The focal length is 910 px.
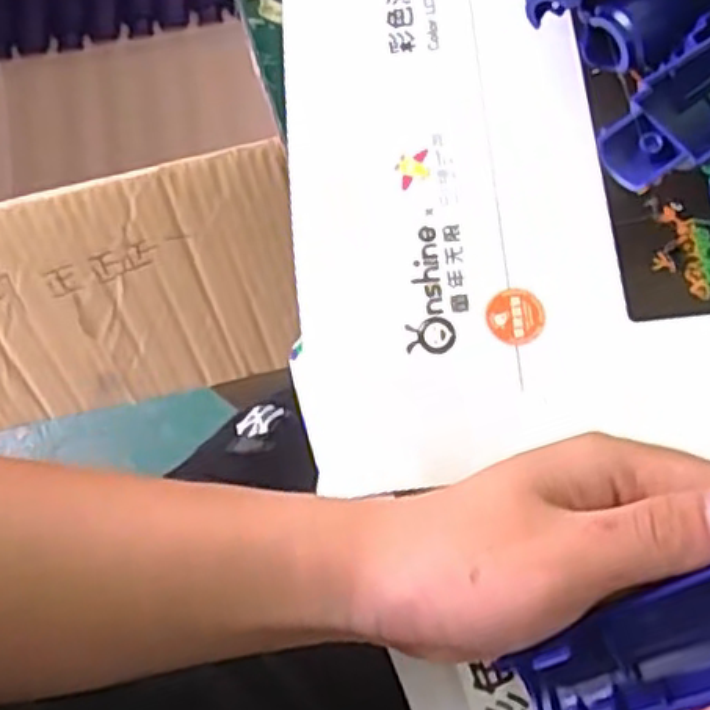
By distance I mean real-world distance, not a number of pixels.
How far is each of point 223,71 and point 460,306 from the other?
0.68m

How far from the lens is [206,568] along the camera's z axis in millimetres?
289

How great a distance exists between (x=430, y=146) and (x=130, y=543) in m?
0.19

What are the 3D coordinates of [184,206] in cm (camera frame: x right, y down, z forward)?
(-10.3, -9.0, 55.2)

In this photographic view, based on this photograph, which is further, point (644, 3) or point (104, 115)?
point (104, 115)

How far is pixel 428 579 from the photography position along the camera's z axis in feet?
0.85

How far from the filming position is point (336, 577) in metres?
0.28

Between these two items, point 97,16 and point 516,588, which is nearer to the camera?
point 516,588

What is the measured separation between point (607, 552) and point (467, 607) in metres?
0.04

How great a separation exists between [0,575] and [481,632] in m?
0.15

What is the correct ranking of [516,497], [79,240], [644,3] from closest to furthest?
[516,497] → [644,3] → [79,240]

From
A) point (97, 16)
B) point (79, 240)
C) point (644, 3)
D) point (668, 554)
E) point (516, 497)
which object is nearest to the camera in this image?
point (668, 554)

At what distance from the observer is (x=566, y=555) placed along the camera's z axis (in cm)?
24.6

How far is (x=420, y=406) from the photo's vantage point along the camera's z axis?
13.20 inches

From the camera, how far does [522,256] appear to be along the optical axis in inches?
13.89

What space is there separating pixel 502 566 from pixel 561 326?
0.12 meters

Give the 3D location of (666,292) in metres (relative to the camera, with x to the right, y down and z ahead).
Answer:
(0.120, -0.024, 0.342)

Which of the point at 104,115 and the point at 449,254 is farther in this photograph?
the point at 104,115

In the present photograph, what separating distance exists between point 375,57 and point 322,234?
8.7cm

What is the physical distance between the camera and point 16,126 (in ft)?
3.26

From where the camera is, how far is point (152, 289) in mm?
597

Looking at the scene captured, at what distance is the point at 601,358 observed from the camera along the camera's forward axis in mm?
336

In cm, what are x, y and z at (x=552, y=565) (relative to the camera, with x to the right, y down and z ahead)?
(5.3, 5.5, 24.7)
